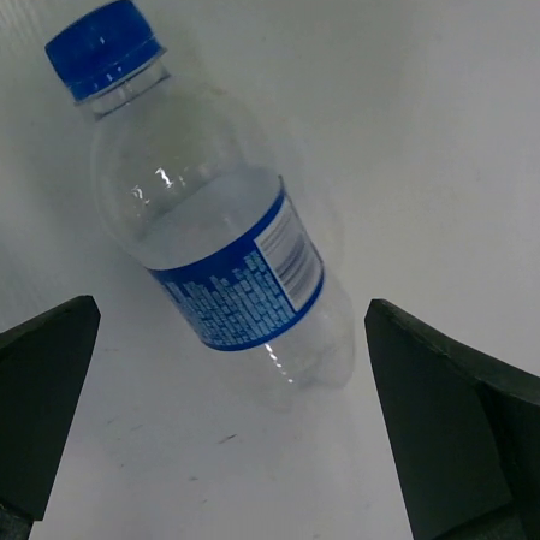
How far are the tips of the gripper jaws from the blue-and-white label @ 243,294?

8 mm

